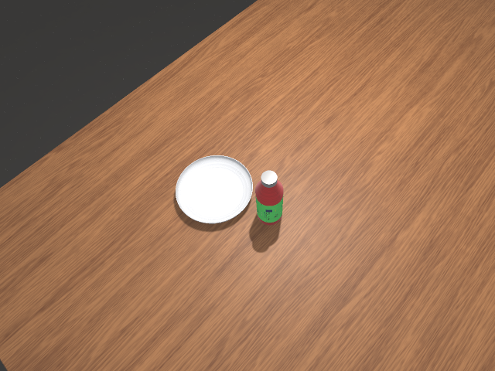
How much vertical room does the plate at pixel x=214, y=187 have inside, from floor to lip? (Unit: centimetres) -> Approx. 2.0 centimeters.
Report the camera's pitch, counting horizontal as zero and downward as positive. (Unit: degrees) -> Approx. 60°.
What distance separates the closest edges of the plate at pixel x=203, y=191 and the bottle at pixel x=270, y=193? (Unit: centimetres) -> Approx. 2.1 centimeters.
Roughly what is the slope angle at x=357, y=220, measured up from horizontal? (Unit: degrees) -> Approx. 0°.
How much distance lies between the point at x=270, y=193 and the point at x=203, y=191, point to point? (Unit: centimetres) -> Approx. 21.4 centimeters.
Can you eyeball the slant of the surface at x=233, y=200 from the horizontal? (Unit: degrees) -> Approx. 0°.
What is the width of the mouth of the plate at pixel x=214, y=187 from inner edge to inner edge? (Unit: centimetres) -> Approx. 17.4 centimeters.
